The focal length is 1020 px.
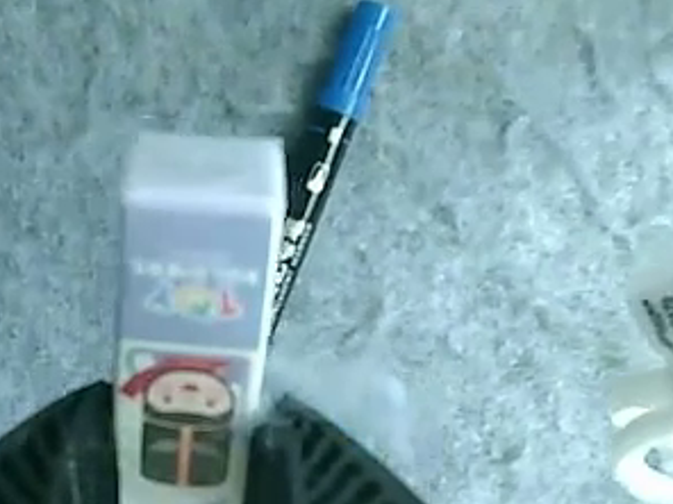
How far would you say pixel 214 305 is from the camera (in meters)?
0.108

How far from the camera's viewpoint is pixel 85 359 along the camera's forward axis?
21.2cm

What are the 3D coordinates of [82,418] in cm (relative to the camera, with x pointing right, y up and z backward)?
(-2.9, -1.9, -11.7)

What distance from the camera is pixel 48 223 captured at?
8.17 inches

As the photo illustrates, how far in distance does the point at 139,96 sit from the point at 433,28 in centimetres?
6.7

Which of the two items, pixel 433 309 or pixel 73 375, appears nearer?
pixel 73 375

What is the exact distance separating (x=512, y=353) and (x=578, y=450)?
0.029 m

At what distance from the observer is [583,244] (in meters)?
0.244

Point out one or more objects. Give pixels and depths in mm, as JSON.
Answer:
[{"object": "white eraser", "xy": [194, 298], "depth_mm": 107}]

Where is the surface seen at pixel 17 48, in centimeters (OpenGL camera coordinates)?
(-6.5, 4.1, -20.2)

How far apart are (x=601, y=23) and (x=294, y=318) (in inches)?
3.82

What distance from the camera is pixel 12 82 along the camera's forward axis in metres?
0.202

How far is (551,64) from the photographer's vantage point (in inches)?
9.31

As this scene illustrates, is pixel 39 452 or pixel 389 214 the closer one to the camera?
pixel 39 452

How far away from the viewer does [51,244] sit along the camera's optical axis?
20.8 centimetres

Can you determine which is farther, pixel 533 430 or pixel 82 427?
pixel 533 430

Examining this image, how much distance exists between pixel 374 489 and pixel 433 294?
126mm

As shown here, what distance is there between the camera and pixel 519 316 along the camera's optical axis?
241 mm
